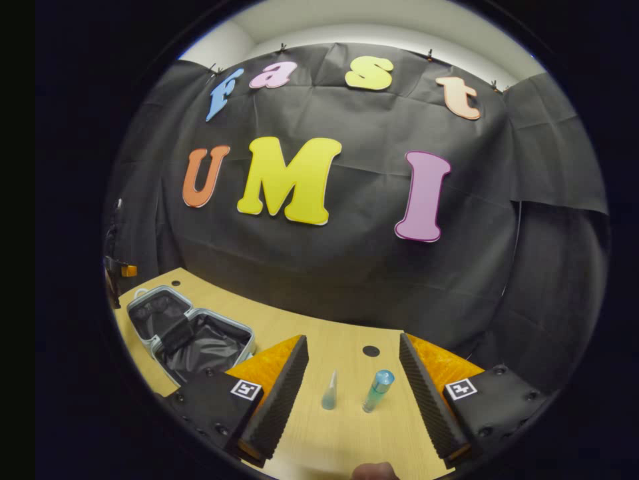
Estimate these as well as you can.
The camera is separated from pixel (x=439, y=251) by 64.2 centimetres.
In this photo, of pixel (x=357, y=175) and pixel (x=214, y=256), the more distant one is pixel (x=214, y=256).
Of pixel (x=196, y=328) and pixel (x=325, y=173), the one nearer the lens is pixel (x=196, y=328).
